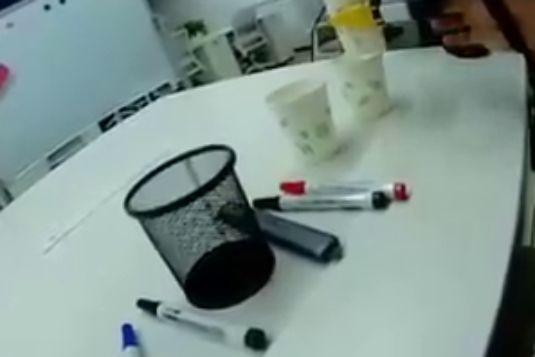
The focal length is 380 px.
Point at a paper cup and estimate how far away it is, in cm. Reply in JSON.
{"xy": [301, 105], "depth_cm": 38.2}
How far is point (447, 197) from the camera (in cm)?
29.0
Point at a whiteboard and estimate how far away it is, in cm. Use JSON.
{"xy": [81, 49], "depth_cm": 124.8}
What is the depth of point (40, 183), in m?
0.989
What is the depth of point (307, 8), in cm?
440.8
